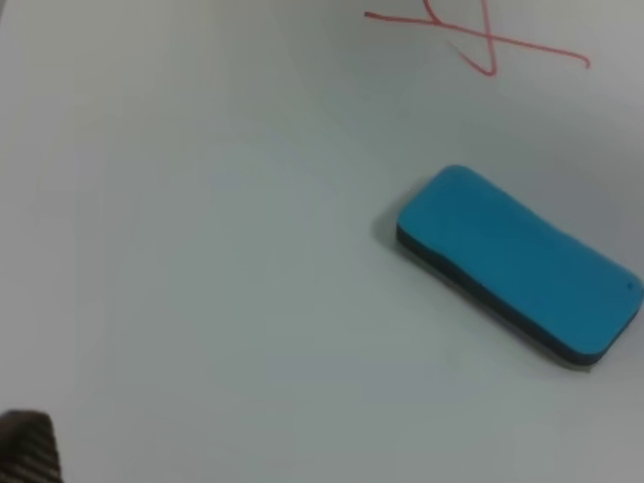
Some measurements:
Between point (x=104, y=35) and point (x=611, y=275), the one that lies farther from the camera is point (x=104, y=35).
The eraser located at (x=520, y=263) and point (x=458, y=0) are 6.3 inches apart.
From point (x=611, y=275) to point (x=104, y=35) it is 10.8 inches.
